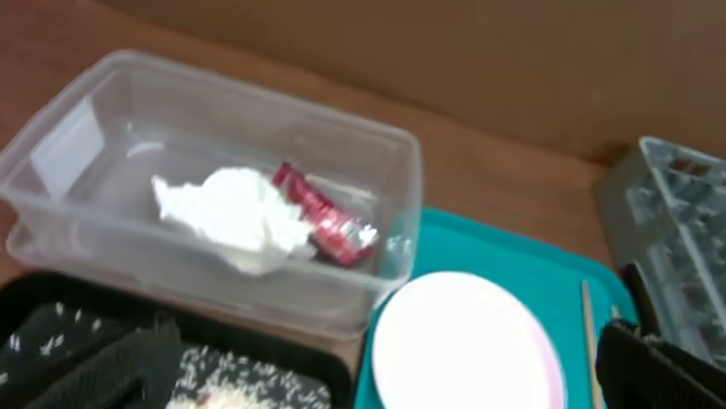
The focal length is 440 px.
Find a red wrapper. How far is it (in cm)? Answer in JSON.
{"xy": [343, 236], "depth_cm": 44.7}
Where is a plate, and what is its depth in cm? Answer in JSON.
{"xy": [465, 363], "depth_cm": 41.5}
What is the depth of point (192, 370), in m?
0.35
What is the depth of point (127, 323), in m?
0.35
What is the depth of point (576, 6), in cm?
53.6
